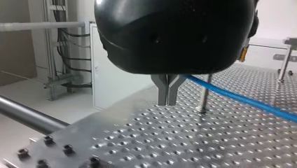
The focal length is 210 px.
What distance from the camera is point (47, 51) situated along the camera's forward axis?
6.040ft

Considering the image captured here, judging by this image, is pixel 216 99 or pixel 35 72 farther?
pixel 35 72

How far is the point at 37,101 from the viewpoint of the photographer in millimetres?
1878

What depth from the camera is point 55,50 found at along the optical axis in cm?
194.2

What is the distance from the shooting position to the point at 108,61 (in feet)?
5.330

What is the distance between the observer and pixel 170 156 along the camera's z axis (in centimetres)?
23.1

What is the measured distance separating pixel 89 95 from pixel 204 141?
6.412 feet

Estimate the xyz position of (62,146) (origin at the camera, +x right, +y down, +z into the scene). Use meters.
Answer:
(-0.097, 0.062, 0.235)

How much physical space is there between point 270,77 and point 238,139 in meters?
0.403

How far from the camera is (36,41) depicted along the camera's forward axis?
232.6 cm

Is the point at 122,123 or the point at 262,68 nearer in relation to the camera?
the point at 122,123

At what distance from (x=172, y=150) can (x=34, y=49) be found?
2582mm

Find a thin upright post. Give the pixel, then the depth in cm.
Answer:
(204, 95), 33.7 cm

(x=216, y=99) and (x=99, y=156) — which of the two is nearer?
(x=99, y=156)

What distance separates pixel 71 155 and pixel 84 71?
1.928 meters

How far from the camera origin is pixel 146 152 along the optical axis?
23.6 cm

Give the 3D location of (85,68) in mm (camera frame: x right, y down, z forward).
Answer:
(-624, -215, 2041)

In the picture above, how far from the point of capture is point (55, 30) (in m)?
1.897
